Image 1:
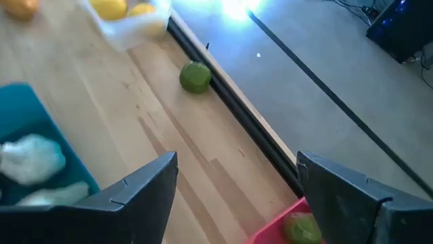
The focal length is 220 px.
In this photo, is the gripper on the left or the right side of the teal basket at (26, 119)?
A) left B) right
B) right
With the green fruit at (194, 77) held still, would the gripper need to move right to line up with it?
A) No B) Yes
A) No
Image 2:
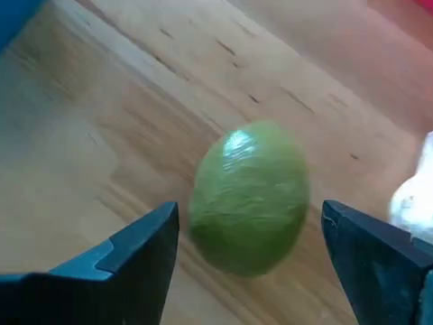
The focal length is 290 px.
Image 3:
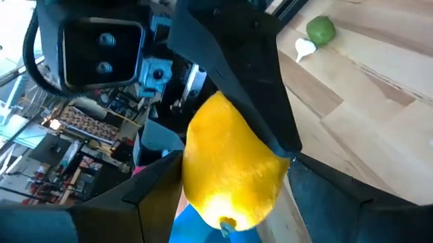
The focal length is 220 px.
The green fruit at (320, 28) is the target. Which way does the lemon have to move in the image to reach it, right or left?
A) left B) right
B) right
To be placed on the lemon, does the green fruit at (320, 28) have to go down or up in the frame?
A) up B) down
B) down
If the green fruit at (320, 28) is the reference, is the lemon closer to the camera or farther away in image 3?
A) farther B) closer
B) closer
